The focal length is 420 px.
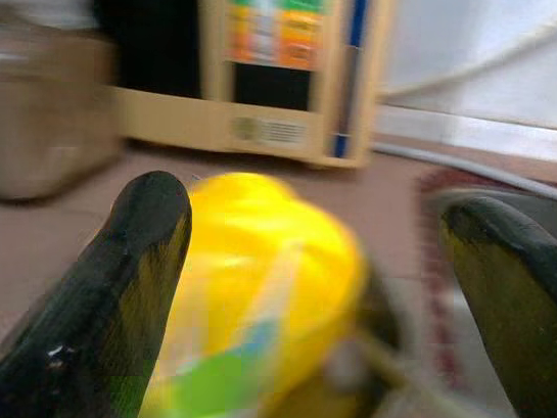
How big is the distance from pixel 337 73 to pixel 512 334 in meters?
0.262

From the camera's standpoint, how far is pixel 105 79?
315 millimetres

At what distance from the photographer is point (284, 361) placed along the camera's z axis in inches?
5.24

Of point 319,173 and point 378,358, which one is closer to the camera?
point 378,358

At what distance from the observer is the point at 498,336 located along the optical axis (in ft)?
0.260

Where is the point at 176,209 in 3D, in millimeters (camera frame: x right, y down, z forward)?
(-22, 0, 88)

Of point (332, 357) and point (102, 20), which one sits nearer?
point (332, 357)

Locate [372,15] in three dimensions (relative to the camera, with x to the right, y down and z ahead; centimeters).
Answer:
(6.7, -13.7, 28.3)

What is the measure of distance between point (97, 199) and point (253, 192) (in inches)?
6.00

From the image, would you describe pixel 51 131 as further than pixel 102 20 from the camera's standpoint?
No

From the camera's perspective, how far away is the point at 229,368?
0.122 metres

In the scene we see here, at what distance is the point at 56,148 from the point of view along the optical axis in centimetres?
28.5

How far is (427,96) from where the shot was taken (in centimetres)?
45.3

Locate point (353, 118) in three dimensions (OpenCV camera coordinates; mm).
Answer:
(59, -72, 321)

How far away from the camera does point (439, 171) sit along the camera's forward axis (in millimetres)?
406

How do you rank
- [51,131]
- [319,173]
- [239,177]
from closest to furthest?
[239,177] < [51,131] < [319,173]

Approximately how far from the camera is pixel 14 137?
26.2 cm

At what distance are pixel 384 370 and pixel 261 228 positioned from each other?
0.083 m

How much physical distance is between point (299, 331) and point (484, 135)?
41.3 centimetres

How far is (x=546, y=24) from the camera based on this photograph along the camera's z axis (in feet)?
1.298

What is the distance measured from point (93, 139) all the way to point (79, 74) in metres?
0.050

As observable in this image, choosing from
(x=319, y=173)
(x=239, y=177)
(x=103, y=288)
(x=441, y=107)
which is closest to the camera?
(x=103, y=288)

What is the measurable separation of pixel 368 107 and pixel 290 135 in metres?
0.065
